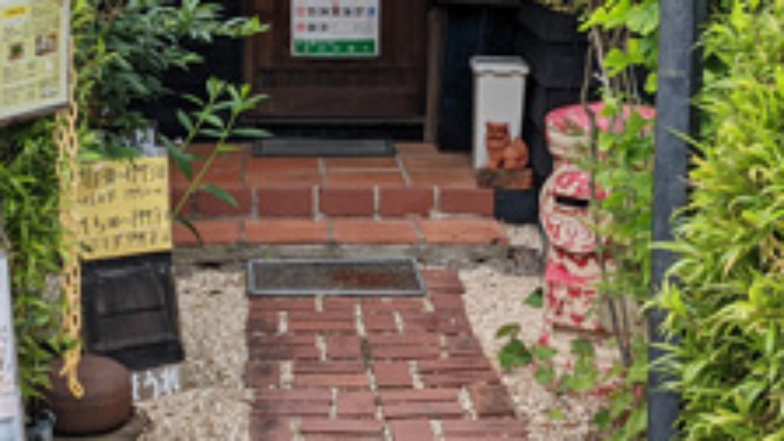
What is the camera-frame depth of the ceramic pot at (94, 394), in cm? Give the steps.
Opposite edges: (45, 393), (133, 393)
True size parallel to the image plane ≈ 27.4 cm
Size in pixels = 133 - 45 = 88 px
Focal length ≈ 1500 px
Distance from the camera = focal length × true size / size in pixels = 1500 × 27.4 / 88 = 467.0 cm
